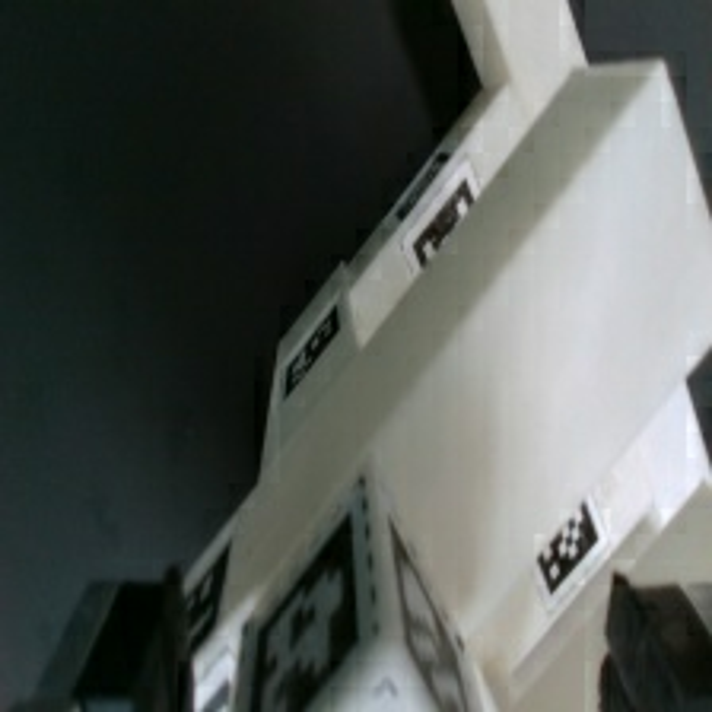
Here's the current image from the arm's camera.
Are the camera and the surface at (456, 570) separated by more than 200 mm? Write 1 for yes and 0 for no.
0
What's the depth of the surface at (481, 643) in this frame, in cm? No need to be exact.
19 cm or so.
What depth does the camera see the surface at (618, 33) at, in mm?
Close to 184 mm.
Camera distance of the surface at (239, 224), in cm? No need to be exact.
The camera is 18 cm from the surface at (239, 224).
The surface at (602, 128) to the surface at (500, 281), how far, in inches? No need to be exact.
They're about 1 in apart.
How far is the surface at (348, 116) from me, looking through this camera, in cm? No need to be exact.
18 cm.
